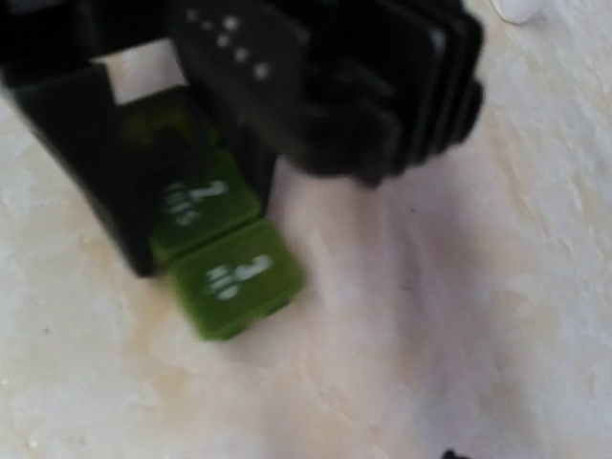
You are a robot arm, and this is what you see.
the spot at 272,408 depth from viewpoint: 17 cm
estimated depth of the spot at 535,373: 20 cm
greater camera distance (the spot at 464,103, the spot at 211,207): the spot at 211,207
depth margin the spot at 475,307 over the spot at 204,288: 5 cm
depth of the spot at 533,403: 19 cm
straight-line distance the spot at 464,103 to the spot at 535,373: 17 cm
